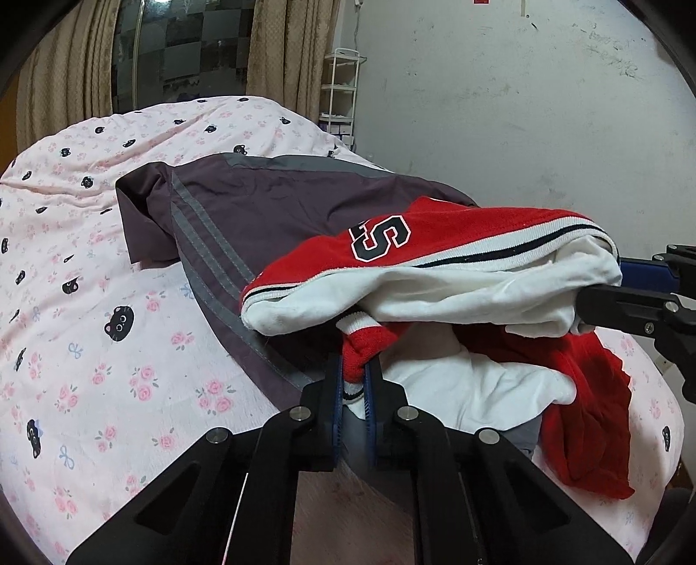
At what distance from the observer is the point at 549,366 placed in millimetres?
120

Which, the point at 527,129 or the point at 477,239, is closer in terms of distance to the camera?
the point at 477,239

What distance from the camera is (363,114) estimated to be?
1.475 meters

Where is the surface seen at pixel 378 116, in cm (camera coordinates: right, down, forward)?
(18.5, -109.4, 138.1)

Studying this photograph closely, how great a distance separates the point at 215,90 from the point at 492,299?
77.91 inches

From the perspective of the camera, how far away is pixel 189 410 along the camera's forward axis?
14.3cm

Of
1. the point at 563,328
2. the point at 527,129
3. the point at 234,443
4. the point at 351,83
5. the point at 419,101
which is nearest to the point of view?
the point at 234,443

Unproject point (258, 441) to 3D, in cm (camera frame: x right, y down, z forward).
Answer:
(-2.6, 4.3, 6.5)

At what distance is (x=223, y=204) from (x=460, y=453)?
258mm

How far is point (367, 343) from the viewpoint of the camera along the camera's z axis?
11.3 centimetres

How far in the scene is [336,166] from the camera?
0.973ft

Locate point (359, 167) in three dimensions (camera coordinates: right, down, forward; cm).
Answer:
(1.4, -16.0, 31.1)

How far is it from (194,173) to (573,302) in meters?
0.324

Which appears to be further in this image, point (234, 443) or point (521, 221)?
point (521, 221)

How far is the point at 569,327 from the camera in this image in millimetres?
99

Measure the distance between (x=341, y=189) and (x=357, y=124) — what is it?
165.0 centimetres

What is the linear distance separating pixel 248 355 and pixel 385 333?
95 mm

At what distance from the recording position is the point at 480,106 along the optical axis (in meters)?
0.842

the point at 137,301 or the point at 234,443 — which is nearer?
the point at 234,443

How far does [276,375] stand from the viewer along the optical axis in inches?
5.81

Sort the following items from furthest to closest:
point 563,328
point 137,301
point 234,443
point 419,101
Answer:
point 419,101 > point 137,301 > point 563,328 > point 234,443

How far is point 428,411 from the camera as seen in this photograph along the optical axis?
11.8cm

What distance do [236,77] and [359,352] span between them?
1.992m
